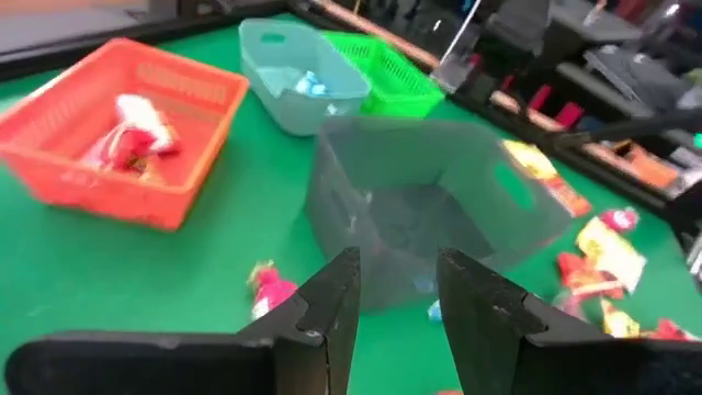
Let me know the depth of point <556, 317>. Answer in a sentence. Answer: The range from the camera to point <556, 317> is 0.062 m.
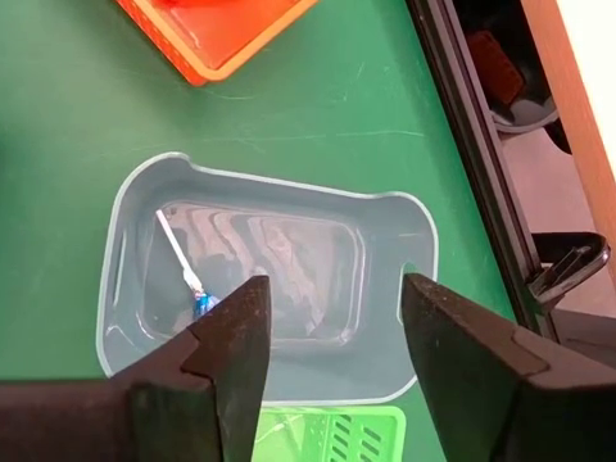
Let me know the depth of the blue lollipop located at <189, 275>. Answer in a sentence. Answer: The range from the camera to the blue lollipop located at <189, 275> is 0.221 m.
